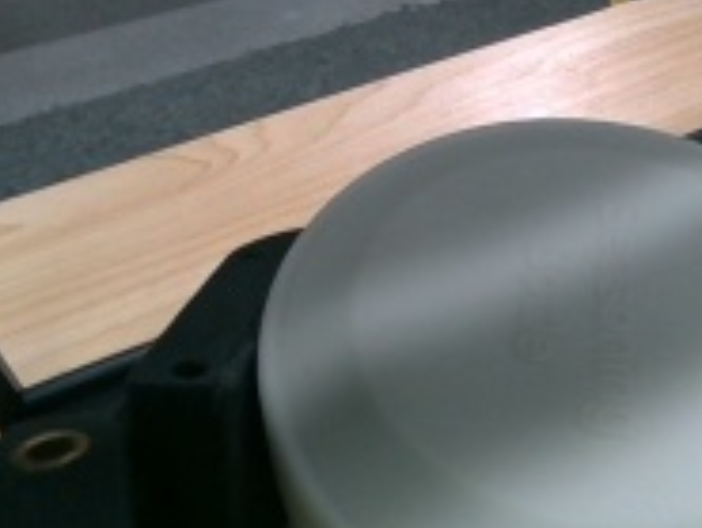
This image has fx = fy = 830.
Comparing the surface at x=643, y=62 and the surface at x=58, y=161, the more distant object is the surface at x=58, y=161.
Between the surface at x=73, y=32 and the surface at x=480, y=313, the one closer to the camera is the surface at x=480, y=313.
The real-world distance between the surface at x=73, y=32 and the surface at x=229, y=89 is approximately 1.3 ft.
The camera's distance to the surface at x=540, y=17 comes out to 5.4 ft.
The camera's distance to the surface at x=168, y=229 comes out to 1.1 ft.
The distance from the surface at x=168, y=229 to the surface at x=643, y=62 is 0.8 ft.
